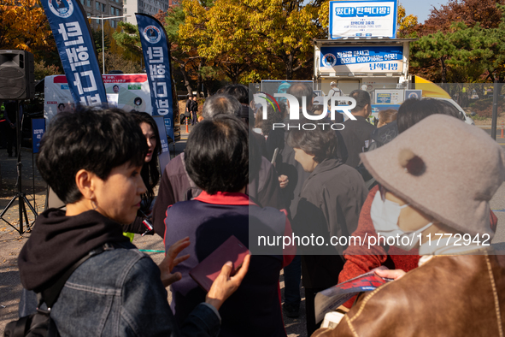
true distance the woman with dark hair seen at (x=146, y=170) to the man in black jacket seen at (x=323, y=210) - 1.45 m
camera proximity the man in black jacket seen at (x=323, y=210) vs the woman with dark hair seen at (x=146, y=170) - the man in black jacket
